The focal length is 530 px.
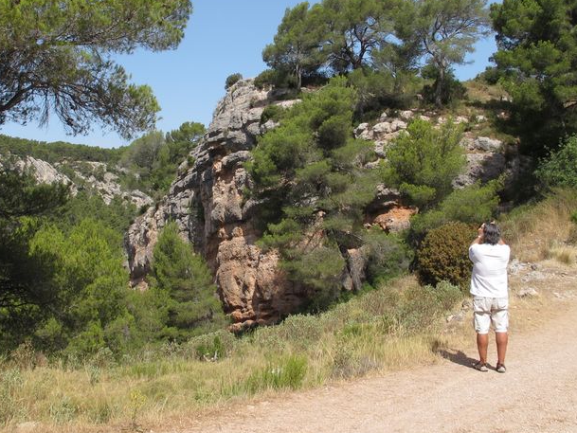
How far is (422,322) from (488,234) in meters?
2.18

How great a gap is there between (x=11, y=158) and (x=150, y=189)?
161ft

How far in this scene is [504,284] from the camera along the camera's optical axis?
19.5 feet

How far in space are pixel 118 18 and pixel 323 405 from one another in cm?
619

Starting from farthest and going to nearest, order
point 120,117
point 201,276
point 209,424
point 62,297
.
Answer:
point 201,276, point 62,297, point 120,117, point 209,424

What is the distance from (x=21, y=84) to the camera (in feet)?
25.7

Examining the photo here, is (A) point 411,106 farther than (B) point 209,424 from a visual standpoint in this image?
Yes

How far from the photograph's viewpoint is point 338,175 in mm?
19957

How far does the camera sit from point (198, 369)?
6.70 m

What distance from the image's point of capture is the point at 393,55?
1141 inches

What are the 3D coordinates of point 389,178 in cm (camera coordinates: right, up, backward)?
(365, 140, -1989)

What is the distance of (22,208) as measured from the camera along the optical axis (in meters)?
9.62

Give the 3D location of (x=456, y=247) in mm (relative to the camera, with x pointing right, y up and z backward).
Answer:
(3824, -707, -12782)

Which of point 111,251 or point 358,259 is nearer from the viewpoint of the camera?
point 358,259

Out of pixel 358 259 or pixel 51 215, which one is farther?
pixel 358 259

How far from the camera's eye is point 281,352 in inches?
279

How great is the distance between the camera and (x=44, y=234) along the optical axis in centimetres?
2103

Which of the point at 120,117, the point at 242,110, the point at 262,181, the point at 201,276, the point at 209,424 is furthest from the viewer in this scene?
the point at 242,110

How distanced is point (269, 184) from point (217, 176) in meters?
9.20

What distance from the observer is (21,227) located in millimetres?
10102

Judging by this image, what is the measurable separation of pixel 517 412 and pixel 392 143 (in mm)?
20167

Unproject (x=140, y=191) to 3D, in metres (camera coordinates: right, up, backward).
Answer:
(-18.31, 3.05, -64.09)

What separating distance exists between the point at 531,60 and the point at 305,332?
55.4 feet
